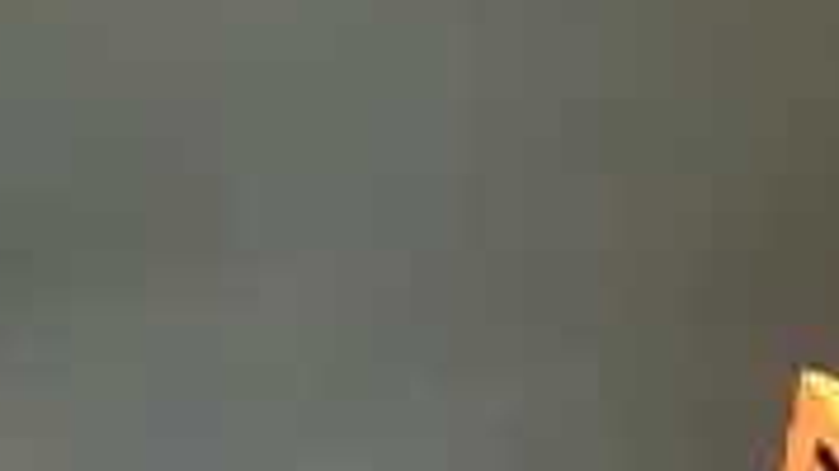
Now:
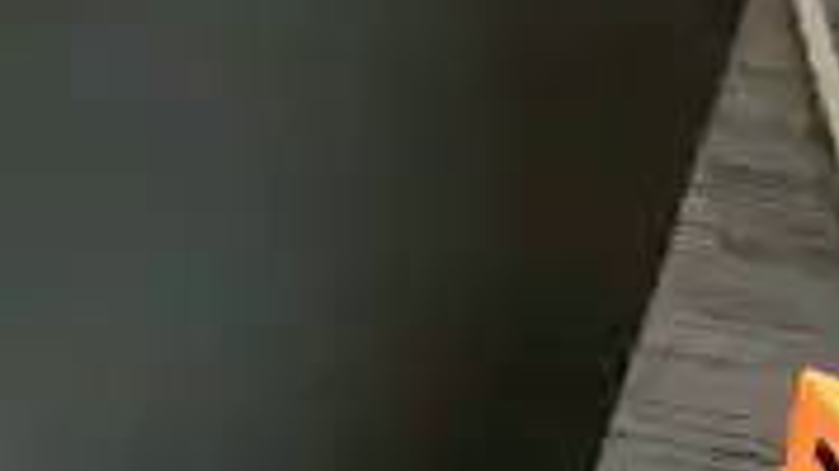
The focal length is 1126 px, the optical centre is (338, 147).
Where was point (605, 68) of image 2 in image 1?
out of view
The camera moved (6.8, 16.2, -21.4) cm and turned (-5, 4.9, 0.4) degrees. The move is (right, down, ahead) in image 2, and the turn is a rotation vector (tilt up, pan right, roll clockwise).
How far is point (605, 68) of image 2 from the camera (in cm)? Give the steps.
Match in image 1: out of view, so can't triangulate
Depth by eye: about 72.3 cm
